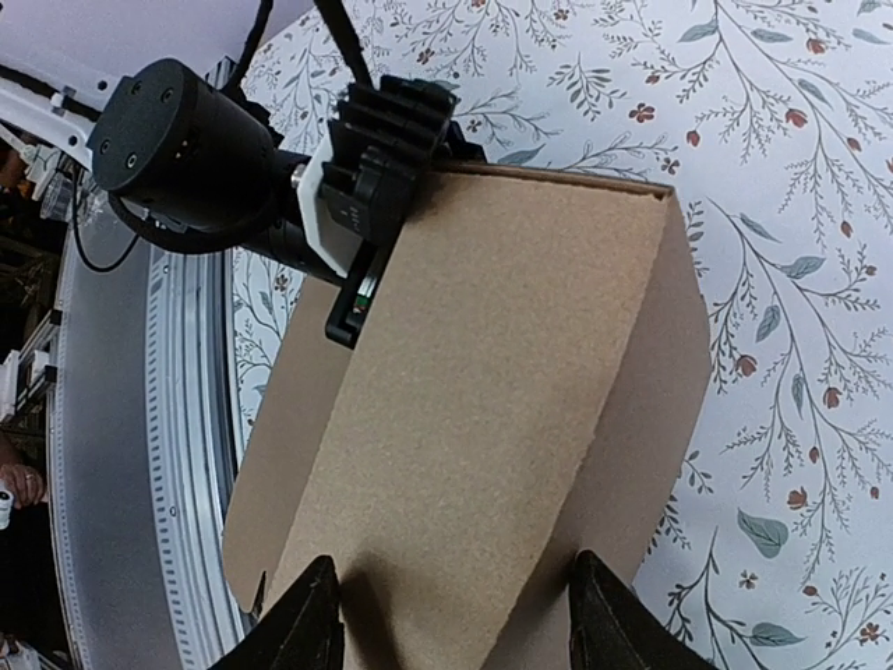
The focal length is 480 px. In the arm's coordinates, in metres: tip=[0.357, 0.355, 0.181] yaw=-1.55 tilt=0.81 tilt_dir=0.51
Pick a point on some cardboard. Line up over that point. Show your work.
Cardboard: at (509, 415)
Going straight down, the gripper lands at: (454, 577)
Error right in the image ≈ 0.014 m
Error up in the image ≈ 0.035 m
Image right, in the arm's axes = (cos(yaw), sin(yaw)) = (cos(-1.55), sin(-1.55)) = (0.021, -1.000)
Image up, in the arm's axes = (-sin(yaw), cos(yaw)) = (1.000, 0.021)
Move = error right * image right + error up * image up = 0.014 * (0.021, -1.000) + 0.035 * (1.000, 0.021) = (0.035, -0.013) m
Goal = tip + move = (0.357, 0.355) + (0.035, -0.013) = (0.392, 0.342) m
Distance to move = sqrt(0.035^2 + (-0.013)^2) = 0.037 m
Lined up to begin with (within 0.02 m)? 0.037 >= 0.02, so no
